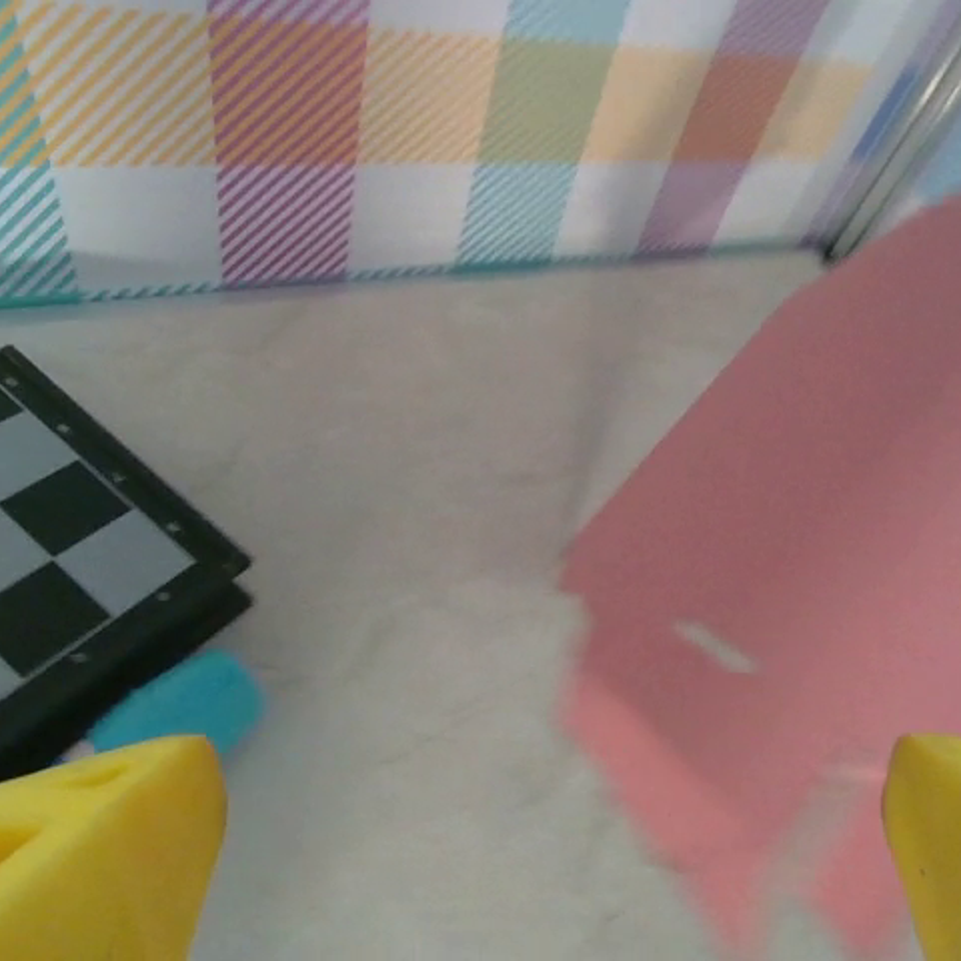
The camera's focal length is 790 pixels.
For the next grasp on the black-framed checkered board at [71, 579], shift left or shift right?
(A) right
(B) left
B

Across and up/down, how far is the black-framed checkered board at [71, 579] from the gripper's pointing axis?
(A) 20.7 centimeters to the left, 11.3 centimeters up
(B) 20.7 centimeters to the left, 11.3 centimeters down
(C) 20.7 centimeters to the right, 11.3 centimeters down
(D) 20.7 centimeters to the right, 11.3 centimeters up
B

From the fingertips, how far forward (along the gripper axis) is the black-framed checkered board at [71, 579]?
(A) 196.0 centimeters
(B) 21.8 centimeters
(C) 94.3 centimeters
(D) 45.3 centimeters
B

